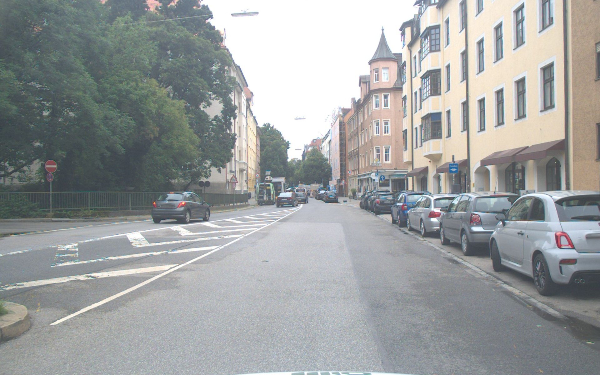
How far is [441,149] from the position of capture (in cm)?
3855

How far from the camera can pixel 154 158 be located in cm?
4165

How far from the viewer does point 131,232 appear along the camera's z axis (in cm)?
1865

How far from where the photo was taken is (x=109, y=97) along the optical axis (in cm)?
2973

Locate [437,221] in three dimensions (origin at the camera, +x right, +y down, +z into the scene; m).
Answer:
(4.31, 1.14, 16.43)

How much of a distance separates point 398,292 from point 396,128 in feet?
198

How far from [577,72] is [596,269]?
15.1 metres

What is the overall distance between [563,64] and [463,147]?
13.4 m

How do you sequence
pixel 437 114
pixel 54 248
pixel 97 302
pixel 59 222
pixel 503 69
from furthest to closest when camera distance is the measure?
1. pixel 437 114
2. pixel 503 69
3. pixel 59 222
4. pixel 54 248
5. pixel 97 302

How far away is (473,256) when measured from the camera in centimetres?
1185

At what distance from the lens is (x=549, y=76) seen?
74.1 feet

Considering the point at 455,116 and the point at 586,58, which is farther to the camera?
the point at 455,116

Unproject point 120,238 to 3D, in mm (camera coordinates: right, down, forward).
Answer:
(-5999, 1678, 16414)

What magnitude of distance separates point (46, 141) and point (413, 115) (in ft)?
107

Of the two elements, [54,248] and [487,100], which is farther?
[487,100]

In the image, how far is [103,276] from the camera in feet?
28.9

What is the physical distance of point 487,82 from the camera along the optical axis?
96.2 feet

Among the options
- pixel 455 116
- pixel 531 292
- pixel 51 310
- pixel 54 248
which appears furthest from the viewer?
pixel 455 116

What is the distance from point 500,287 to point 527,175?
17.8 m

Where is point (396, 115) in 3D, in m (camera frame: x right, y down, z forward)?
(12.08, -8.66, 66.58)

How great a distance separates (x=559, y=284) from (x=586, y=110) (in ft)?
46.5

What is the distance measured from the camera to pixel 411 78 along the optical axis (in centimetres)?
4879

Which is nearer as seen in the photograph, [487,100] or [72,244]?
[72,244]
